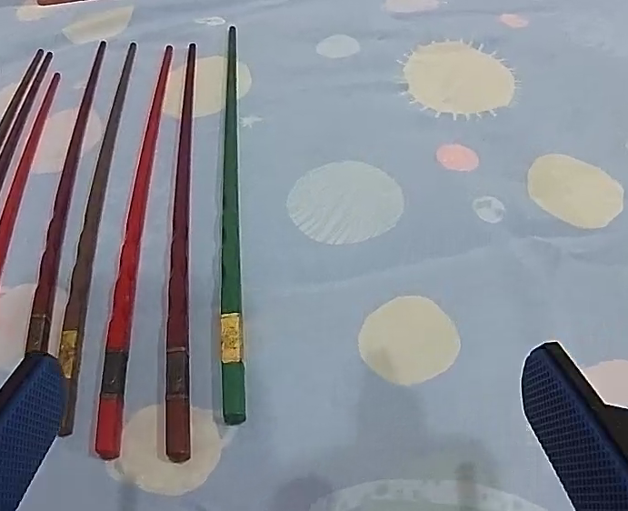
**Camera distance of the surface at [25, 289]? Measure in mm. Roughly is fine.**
216

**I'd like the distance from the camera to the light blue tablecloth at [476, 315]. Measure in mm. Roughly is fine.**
202

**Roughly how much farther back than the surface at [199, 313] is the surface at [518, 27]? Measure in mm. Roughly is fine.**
111

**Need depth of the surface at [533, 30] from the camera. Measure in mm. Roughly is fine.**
319

